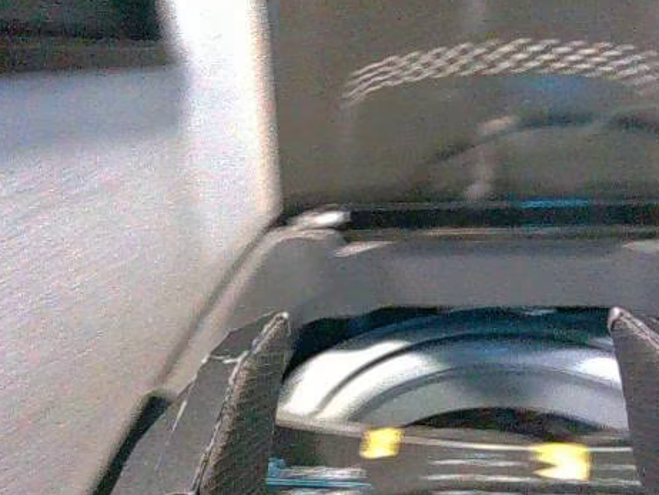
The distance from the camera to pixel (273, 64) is 56.9 cm.
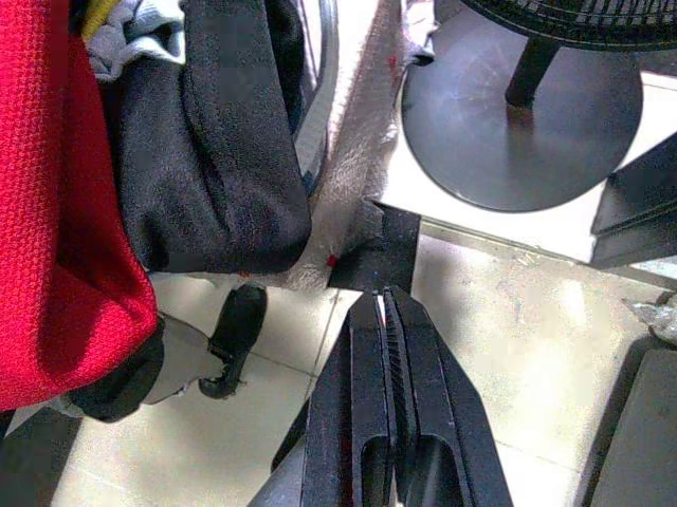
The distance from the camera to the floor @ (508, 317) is 65.9 cm.
